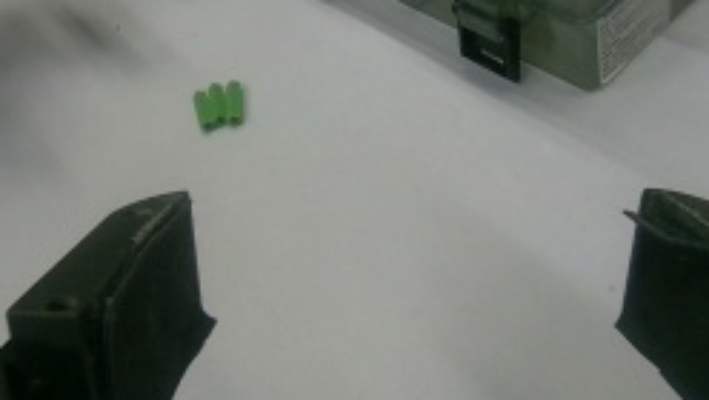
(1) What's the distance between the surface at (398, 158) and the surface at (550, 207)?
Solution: 5.8cm
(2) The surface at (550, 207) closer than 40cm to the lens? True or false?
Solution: true
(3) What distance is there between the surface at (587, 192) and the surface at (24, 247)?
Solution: approx 23.4cm
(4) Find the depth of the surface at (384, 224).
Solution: The depth is 20.7cm.
